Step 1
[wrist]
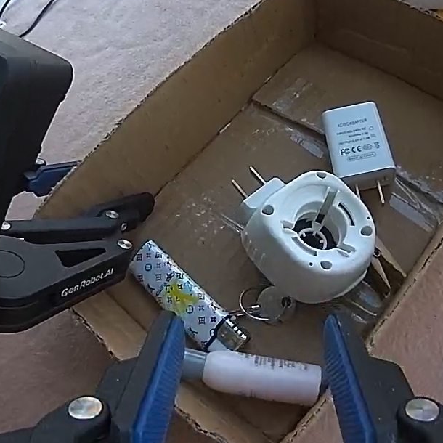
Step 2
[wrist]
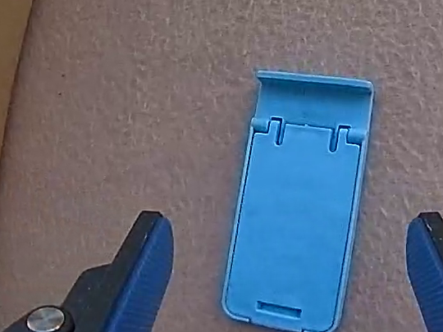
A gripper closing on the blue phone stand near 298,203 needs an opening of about 4 cm.
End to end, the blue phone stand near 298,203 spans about 8 cm.
